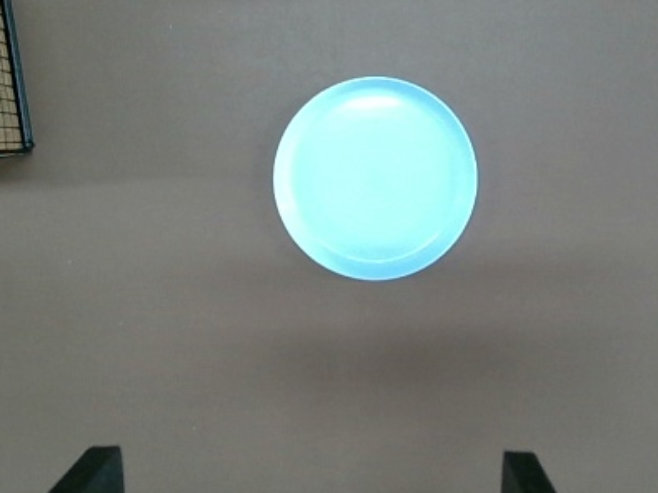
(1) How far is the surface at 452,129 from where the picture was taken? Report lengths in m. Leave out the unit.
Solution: 0.573
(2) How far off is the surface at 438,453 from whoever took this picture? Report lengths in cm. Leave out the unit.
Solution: 64.3
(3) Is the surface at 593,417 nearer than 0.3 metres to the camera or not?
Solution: no
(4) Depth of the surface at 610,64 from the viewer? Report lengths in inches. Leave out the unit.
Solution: 22.2
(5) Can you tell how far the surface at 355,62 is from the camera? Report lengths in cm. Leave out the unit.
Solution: 58.4
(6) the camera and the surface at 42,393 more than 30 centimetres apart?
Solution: yes
